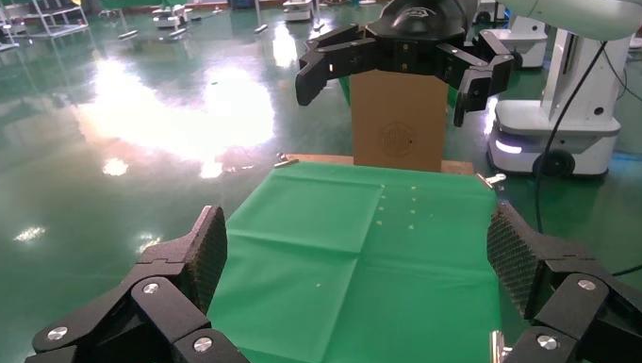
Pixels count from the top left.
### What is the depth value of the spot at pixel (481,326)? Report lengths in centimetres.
The depth is 63.6 centimetres.

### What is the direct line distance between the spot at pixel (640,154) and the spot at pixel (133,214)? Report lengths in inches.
Best guess: 102.3 inches.

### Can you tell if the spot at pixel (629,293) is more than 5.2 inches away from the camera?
no

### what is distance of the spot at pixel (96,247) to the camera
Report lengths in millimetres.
Around 1788 millimetres.

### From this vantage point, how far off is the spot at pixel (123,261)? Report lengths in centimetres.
I'd estimate 170.5 centimetres.

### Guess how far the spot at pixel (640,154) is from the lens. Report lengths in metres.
About 2.103 metres from the camera.

